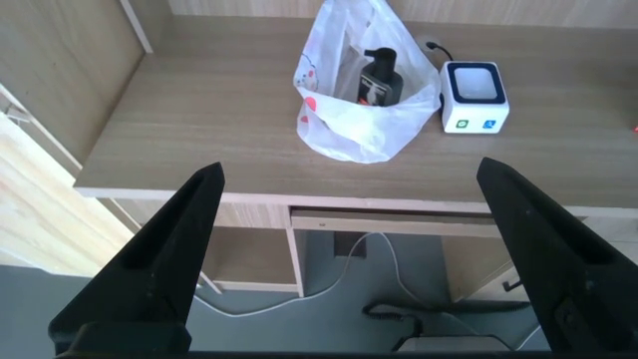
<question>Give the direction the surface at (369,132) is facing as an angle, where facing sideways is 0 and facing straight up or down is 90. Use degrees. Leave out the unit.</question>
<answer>31</answer>
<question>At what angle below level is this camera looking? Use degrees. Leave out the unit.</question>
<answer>55</answer>
